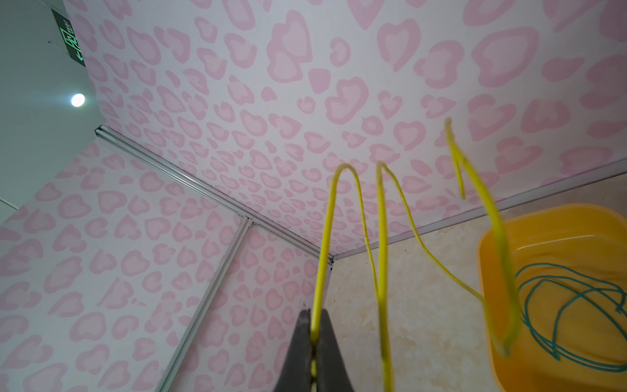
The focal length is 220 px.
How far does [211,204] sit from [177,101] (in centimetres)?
37.8

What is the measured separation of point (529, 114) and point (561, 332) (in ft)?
0.958

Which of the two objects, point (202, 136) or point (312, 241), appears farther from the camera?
point (312, 241)

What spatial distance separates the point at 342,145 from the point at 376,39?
0.676 feet

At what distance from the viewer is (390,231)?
2.265ft

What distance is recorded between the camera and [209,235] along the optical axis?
799 millimetres

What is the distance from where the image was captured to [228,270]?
2.590 ft

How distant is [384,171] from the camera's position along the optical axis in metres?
0.517

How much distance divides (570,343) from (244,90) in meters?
0.655

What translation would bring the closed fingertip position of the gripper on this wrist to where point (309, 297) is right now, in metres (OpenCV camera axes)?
(-0.009, 0.334, 0.804)

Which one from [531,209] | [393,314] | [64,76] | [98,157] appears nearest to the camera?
[531,209]

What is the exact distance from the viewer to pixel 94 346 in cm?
57.9

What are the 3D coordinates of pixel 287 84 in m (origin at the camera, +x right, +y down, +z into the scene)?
(-0.048, -0.209, 0.433)

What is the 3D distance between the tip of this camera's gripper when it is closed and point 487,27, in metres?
0.388

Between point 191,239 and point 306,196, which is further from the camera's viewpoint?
point 191,239

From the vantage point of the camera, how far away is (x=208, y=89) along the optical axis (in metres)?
0.506

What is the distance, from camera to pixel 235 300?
77.0 cm

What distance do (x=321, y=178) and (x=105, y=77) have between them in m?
0.620

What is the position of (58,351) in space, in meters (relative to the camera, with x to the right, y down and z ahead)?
(-0.636, 0.362, 0.548)

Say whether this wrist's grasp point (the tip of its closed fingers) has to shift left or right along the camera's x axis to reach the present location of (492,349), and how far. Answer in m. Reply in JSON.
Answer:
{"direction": "right", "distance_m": 0.250}

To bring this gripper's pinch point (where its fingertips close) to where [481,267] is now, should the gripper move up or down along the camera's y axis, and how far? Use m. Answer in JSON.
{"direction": "down", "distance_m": 0.057}

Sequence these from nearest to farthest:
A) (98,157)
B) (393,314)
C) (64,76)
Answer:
(393,314), (98,157), (64,76)

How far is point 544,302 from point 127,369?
932mm

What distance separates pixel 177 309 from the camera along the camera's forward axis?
686 millimetres

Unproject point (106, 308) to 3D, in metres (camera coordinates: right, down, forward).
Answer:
(-0.575, 0.292, 0.613)

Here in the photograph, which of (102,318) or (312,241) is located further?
(312,241)

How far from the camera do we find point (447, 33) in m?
0.298
